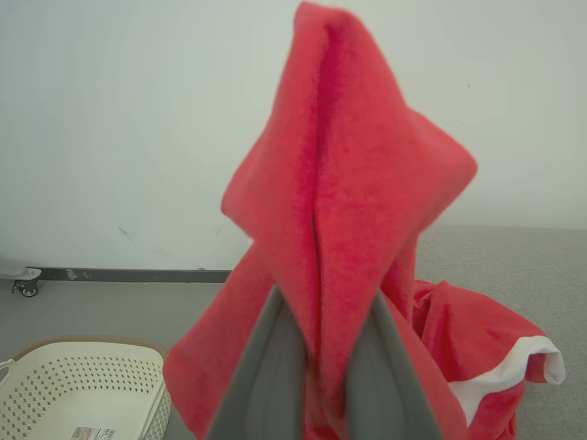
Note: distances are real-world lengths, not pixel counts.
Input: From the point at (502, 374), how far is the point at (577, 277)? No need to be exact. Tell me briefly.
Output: Close to 0.32 m.
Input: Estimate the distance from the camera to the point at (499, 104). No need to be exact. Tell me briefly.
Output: About 0.63 m from the camera.
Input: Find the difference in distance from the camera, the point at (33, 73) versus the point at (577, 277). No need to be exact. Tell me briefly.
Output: About 0.26 m further away.
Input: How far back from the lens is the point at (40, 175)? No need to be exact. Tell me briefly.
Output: 0.76 m.
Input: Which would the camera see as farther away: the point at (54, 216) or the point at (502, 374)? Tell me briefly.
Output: I'd go with the point at (54, 216).
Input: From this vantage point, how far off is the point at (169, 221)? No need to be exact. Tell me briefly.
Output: Around 0.82 m.
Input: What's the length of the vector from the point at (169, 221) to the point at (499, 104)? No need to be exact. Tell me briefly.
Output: Somewhere around 0.85 m.
